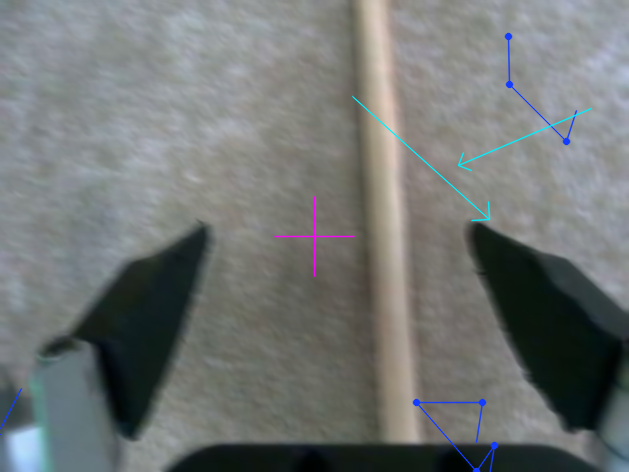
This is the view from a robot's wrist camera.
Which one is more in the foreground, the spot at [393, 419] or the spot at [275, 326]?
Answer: The spot at [393, 419].
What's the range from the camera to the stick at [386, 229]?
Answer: ~132 millimeters.
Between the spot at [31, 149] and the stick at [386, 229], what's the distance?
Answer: ~198 millimeters.
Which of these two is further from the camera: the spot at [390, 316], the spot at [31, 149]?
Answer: The spot at [31, 149].
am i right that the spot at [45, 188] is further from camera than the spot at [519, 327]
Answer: Yes.
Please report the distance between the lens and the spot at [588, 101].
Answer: ~144 millimeters.
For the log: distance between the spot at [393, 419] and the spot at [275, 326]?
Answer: ~57 millimeters.
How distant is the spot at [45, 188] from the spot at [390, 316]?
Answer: ~188 millimeters.
